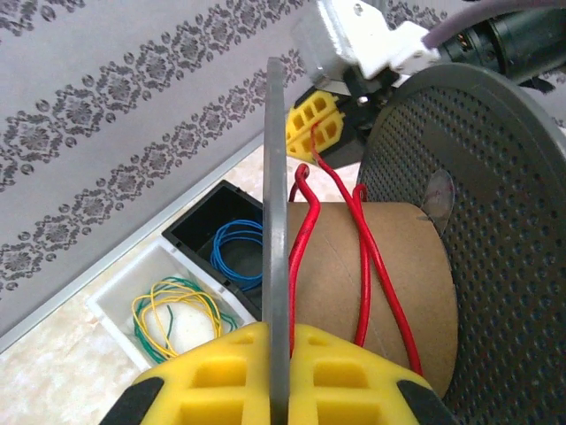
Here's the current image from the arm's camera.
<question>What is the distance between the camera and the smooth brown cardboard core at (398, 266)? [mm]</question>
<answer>112 millimetres</answer>
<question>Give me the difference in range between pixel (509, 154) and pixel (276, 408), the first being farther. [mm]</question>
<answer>31 millimetres</answer>
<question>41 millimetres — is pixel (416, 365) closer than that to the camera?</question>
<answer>no</answer>
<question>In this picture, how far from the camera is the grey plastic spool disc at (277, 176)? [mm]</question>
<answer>68 millimetres</answer>
